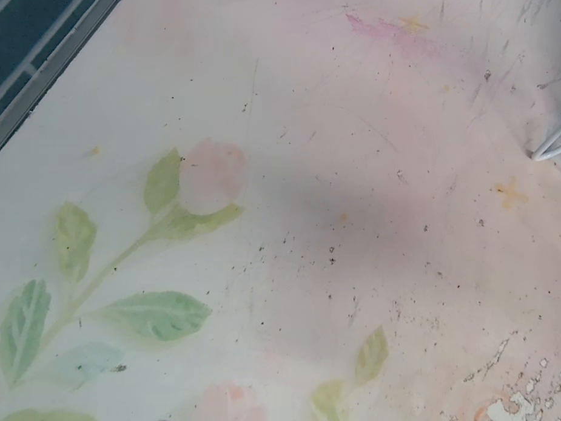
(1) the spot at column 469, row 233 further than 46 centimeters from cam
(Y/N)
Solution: N
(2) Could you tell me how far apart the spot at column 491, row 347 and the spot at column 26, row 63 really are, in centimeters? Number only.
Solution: 37.4
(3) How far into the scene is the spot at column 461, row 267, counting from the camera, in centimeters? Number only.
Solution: 23.9
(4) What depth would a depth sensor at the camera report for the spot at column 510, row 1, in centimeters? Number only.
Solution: 28.8
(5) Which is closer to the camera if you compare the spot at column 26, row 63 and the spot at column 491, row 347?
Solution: spot at column 491, row 347
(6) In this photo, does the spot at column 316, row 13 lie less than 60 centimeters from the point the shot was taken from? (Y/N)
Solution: Y
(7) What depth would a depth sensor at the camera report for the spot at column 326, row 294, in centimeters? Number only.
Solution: 24.3
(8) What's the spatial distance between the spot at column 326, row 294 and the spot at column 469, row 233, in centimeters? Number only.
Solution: 9.8
